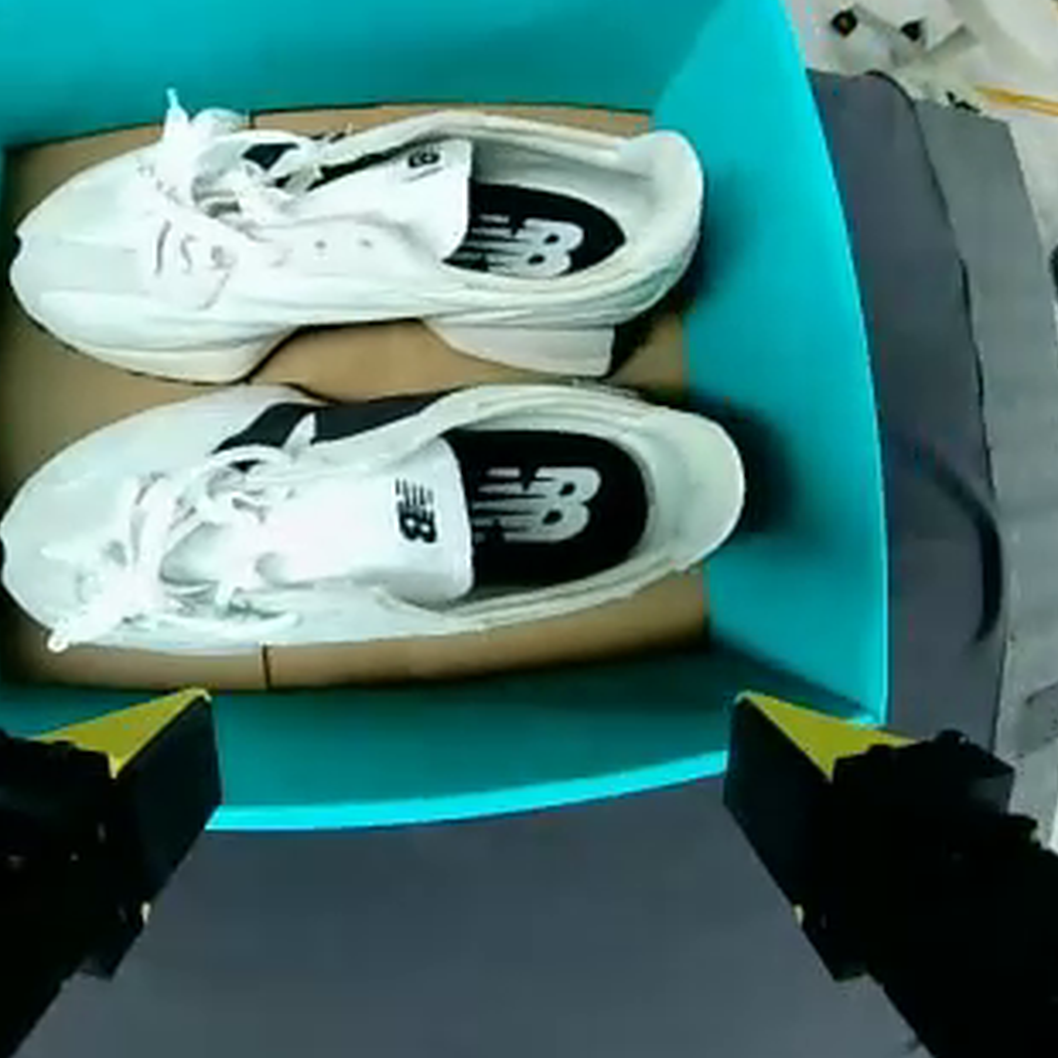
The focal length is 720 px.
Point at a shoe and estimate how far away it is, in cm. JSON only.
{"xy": [237, 517], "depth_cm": 22.6}
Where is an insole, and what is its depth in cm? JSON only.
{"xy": [554, 499], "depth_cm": 28.0}
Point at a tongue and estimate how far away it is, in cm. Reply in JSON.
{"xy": [390, 527], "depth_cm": 22.8}
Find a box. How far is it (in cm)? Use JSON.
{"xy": [322, 11], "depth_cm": 25.1}
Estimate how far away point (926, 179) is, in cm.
38.0
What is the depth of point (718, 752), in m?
0.19
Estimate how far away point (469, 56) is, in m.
0.29
